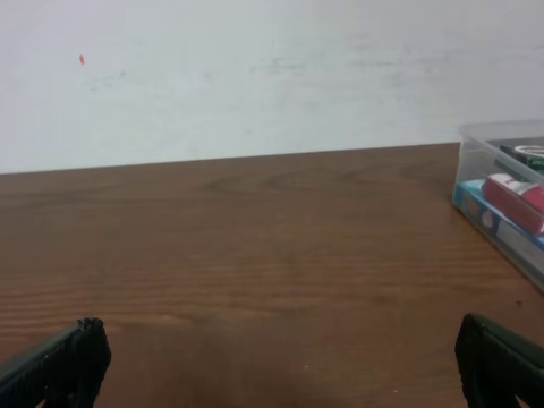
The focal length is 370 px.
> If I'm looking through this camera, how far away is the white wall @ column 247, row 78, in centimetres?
56.1
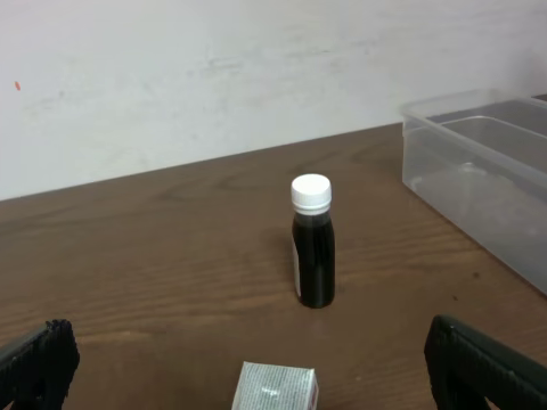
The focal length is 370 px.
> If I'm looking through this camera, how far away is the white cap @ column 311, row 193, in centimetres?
27.6
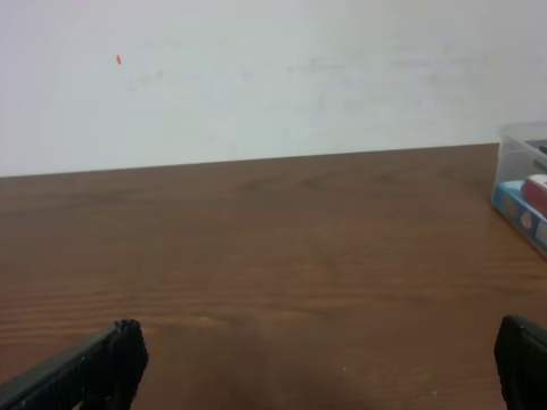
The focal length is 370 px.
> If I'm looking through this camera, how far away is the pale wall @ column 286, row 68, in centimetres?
55.4
